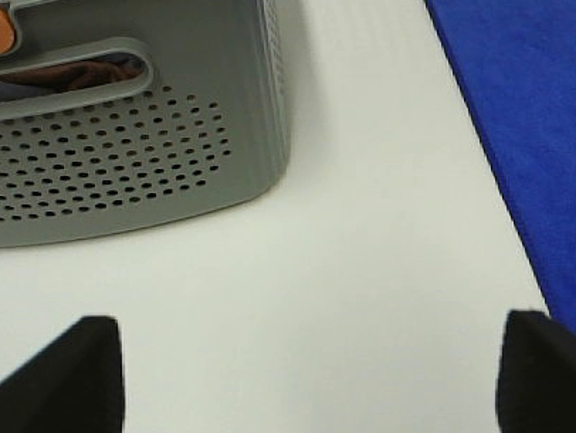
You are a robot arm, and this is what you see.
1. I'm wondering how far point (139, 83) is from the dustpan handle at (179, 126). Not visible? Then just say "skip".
skip
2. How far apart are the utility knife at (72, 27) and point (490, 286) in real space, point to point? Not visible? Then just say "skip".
skip
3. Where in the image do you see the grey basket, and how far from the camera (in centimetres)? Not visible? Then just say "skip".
(100, 141), 38.1cm
